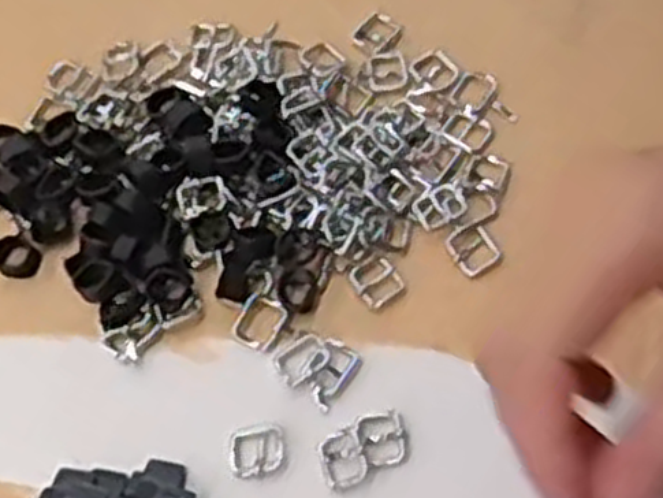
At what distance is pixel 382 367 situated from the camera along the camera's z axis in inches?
17.13

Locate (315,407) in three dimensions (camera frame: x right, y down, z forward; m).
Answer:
(-0.006, 0.064, 0.430)

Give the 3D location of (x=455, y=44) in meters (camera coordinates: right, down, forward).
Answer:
(0.061, -0.100, 0.506)

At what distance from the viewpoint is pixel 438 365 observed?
1.407 feet

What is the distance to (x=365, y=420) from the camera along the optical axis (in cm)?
42.0

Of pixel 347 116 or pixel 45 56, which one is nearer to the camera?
pixel 347 116

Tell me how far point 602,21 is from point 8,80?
0.295 meters

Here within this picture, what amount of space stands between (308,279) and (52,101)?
159 mm

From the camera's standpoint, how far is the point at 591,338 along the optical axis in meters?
0.244

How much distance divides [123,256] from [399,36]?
170 millimetres

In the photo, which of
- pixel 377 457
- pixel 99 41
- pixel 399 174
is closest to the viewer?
pixel 377 457

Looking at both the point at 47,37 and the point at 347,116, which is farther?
the point at 47,37

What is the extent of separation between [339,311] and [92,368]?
105 mm

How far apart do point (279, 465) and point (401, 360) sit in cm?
6.5

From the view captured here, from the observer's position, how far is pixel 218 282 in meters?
0.457

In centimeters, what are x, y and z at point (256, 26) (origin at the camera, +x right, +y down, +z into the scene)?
(-3.7, -11.1, 53.0)

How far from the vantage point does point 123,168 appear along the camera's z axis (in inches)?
19.09

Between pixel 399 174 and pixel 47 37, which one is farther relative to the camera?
pixel 47 37

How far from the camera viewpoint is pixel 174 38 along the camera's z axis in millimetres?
526

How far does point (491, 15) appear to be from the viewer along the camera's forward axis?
514 millimetres

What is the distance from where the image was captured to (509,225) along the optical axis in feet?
1.493

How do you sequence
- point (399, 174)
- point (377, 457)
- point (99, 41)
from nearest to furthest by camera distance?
point (377, 457) → point (399, 174) → point (99, 41)

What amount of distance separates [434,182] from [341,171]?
4.2 centimetres
